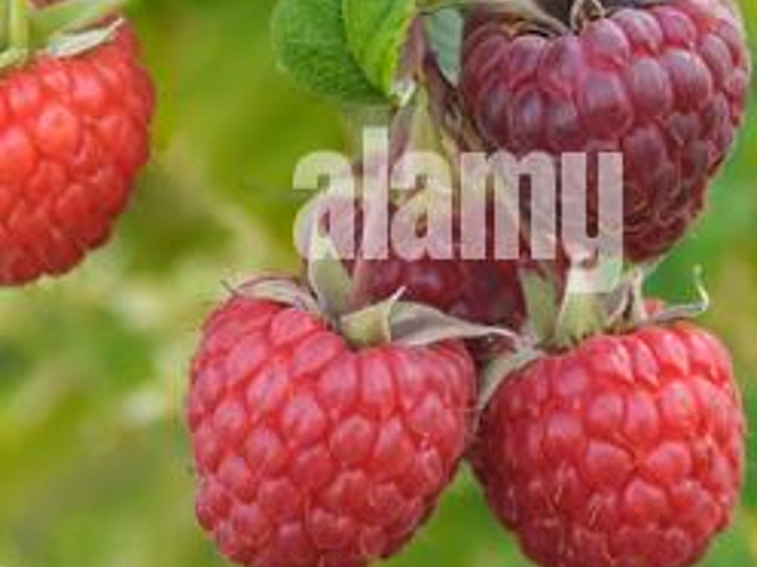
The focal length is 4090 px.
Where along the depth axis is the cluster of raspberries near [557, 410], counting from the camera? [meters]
around 0.301 m
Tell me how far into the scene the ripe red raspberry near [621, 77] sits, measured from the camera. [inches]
around 11.5 in
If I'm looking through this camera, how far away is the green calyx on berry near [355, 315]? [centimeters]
around 29.9 cm
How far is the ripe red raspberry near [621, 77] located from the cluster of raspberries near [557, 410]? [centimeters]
around 2.6 cm
